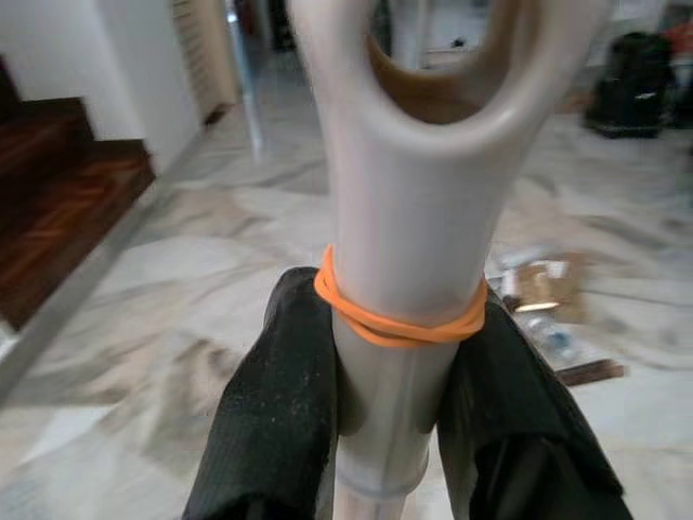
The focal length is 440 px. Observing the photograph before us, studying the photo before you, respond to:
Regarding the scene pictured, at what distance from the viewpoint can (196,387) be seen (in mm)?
1019

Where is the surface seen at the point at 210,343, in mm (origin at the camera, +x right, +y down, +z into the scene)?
(-355, 218, 1126)

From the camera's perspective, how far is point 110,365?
1.09 metres

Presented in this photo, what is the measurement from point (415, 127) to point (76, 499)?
3.432ft

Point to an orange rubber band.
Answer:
[399,321]

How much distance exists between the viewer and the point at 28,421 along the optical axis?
3.195 feet

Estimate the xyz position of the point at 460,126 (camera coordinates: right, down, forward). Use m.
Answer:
(0.018, -0.021, 0.071)

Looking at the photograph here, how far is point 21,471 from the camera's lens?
2.907 feet

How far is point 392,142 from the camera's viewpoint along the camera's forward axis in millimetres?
70

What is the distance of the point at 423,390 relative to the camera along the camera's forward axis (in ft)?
0.23

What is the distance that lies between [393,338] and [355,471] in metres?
0.04

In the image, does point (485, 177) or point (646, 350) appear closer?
point (485, 177)

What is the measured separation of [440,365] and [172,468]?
967mm

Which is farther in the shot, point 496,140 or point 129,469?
point 129,469

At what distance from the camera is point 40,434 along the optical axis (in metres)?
0.95

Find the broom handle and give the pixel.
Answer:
(407, 217)

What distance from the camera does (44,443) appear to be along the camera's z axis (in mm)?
930
